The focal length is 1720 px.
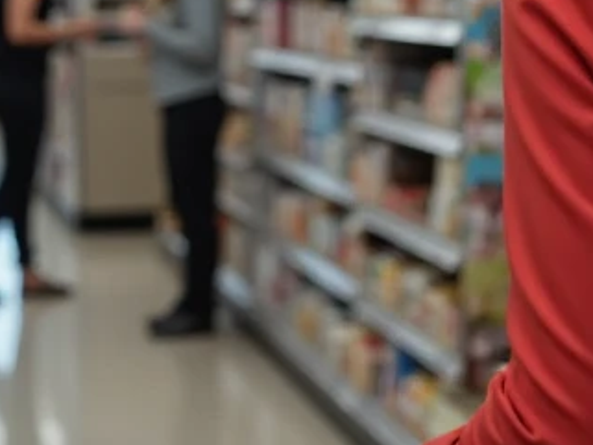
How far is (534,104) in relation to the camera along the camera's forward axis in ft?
3.93

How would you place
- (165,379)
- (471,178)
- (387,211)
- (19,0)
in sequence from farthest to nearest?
1. (19,0)
2. (165,379)
3. (387,211)
4. (471,178)

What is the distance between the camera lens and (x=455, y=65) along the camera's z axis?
4913 millimetres

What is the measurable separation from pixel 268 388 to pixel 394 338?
1.25 metres

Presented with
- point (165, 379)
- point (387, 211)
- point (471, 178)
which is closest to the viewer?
point (471, 178)

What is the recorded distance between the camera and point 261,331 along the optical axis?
757cm

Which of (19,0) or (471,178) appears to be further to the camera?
(19,0)

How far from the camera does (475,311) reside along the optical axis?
4827 millimetres

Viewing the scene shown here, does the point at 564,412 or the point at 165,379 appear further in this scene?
the point at 165,379

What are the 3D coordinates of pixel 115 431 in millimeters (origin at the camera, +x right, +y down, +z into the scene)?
(-629, 723, 6007)

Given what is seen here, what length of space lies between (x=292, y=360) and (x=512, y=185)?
5682mm

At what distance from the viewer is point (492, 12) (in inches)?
185

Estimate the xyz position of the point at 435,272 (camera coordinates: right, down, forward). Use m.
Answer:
(0.44, 0.16, 5.55)

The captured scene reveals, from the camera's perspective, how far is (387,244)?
6259mm

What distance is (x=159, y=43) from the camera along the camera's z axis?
737cm

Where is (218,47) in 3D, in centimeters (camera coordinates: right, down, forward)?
(-33, -75, 735)

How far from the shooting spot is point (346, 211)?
678 cm

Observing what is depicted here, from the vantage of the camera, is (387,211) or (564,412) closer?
(564,412)

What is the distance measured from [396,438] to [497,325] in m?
0.71

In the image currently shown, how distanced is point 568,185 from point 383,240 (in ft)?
16.9

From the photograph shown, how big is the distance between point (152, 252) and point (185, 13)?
2.91 metres

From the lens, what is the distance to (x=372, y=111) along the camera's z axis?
234 inches

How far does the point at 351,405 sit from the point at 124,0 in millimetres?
6054
